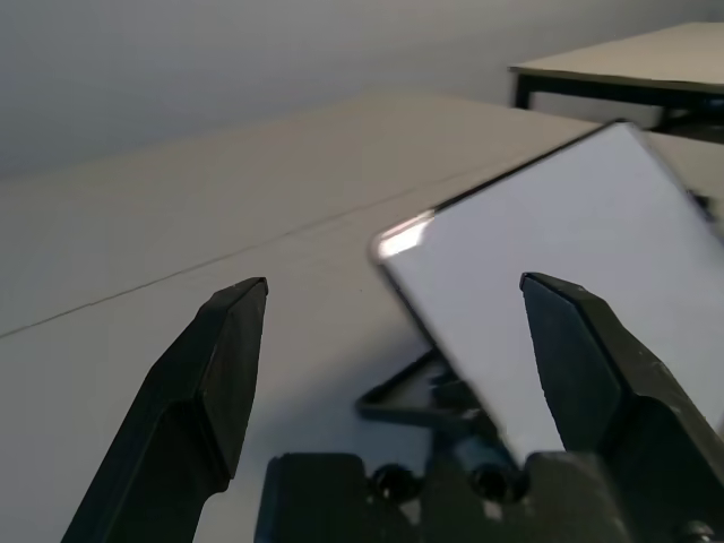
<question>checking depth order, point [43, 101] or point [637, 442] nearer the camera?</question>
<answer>Point [637, 442].</answer>
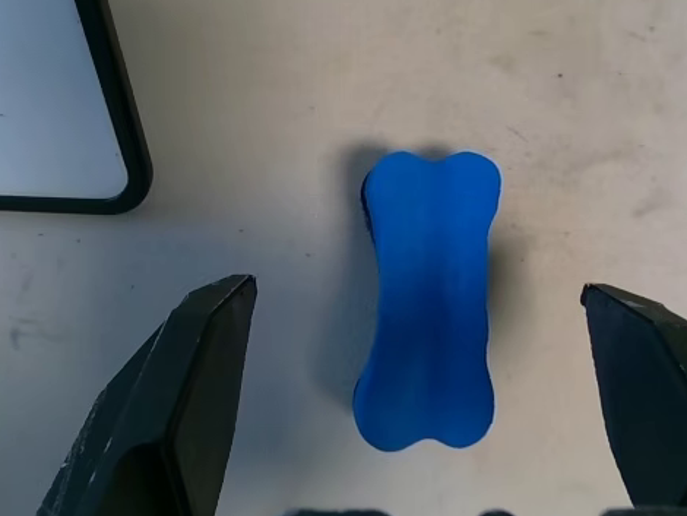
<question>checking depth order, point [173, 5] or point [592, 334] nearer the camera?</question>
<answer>Point [592, 334].</answer>
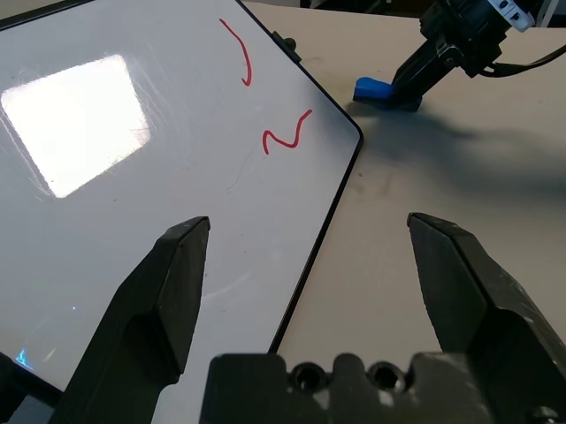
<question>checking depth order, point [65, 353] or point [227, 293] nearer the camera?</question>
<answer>Point [65, 353].</answer>
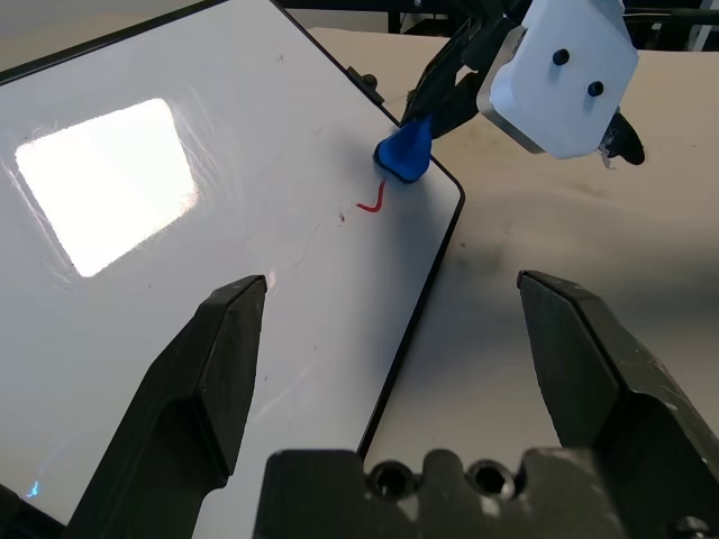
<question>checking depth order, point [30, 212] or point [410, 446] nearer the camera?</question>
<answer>Point [30, 212].</answer>
